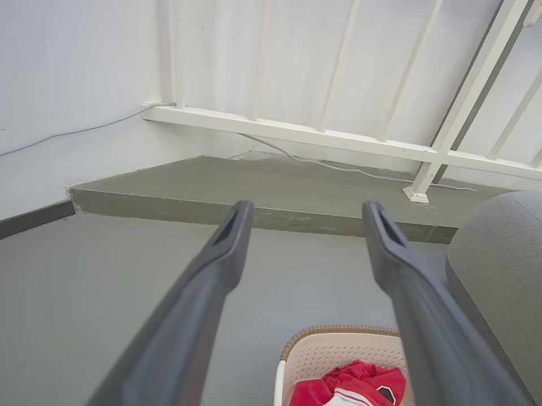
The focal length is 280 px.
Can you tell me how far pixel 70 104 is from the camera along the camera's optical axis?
0.604 metres

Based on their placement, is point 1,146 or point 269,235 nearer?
point 1,146

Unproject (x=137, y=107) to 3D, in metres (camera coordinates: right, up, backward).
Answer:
(-0.333, 0.239, -0.708)

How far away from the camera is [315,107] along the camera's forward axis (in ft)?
2.925

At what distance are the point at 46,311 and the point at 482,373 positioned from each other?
27.25 inches

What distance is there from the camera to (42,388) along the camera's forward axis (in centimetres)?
44.3

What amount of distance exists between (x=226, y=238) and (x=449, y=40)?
100.5cm

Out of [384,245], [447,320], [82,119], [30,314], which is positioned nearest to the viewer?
[447,320]

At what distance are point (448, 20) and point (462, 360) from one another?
1008mm

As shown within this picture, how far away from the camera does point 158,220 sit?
76.8 centimetres

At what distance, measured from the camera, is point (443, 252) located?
81.6 cm

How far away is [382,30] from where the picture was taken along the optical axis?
0.733 metres

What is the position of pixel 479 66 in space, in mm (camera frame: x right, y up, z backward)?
(560, 371, -670)

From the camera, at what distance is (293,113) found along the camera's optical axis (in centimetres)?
90.5

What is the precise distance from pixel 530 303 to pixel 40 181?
101.6 cm

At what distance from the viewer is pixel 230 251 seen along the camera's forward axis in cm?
9.0

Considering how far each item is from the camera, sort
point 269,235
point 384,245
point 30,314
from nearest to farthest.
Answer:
1. point 384,245
2. point 30,314
3. point 269,235

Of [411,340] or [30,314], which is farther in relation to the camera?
[30,314]

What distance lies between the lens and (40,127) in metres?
0.589

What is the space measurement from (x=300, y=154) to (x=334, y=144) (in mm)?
250

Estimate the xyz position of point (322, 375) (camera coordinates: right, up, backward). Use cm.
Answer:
(8.9, -30.0, -47.5)

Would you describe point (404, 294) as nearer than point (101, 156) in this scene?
Yes

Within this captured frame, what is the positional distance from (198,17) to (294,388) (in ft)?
2.733
